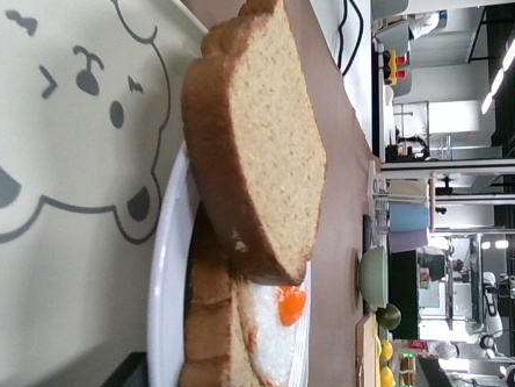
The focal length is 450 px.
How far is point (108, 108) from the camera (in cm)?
17.6
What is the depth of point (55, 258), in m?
0.147
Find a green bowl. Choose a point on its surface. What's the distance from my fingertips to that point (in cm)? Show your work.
Where the fingertips would meet: pixel (284, 380), depth ≈ 16.4 cm
Green bowl: pixel (374, 263), depth ≈ 93.7 cm
Forward = object depth − fingertip depth = 93.7 − 16.4 = 77.3 cm
Right of the fingertips ≈ 13.9 cm
Down from the fingertips ≈ 4.9 cm
Straight-line distance = √(forward² + right² + down²) = √(77.3² + 13.9² + 4.9²) = 78.7 cm
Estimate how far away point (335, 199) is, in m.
0.707
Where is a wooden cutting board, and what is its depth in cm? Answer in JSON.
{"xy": [367, 329], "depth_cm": 97.8}
